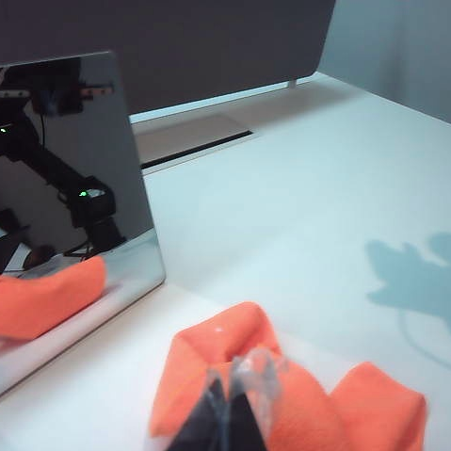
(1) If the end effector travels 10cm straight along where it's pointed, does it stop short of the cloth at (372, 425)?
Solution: Yes
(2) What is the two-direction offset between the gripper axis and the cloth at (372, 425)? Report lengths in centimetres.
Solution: 9.1cm to the right and 22.3cm down to line up with the cloth at (372, 425).
